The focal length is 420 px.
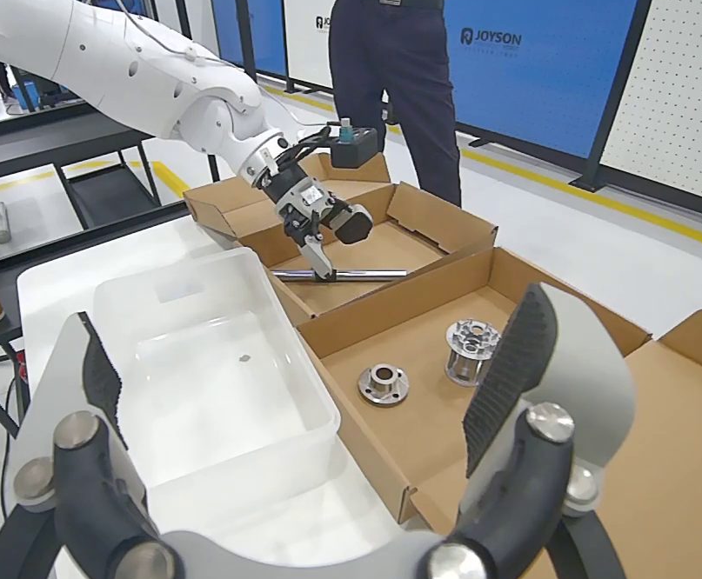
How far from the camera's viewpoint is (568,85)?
1957 mm

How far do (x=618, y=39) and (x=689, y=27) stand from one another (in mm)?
257

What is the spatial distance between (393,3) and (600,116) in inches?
51.64

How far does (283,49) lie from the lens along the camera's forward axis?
3.433 metres

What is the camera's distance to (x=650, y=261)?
64.44 inches

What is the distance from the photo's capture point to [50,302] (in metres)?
0.557

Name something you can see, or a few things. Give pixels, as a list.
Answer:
- clear tray (297, 410)

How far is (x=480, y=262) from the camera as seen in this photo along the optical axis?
1.928 ft

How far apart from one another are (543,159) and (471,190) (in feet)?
1.560

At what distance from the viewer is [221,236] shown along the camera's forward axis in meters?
0.668

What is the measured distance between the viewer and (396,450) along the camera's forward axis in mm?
420

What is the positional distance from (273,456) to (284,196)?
1.021 feet

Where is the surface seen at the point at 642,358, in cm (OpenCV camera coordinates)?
(28.5, 7.0, 42.5)

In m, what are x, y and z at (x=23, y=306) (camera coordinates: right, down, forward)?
(-0.461, 0.028, 0.549)

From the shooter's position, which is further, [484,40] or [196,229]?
[484,40]

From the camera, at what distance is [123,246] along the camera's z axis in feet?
2.206

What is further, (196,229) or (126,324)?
(196,229)
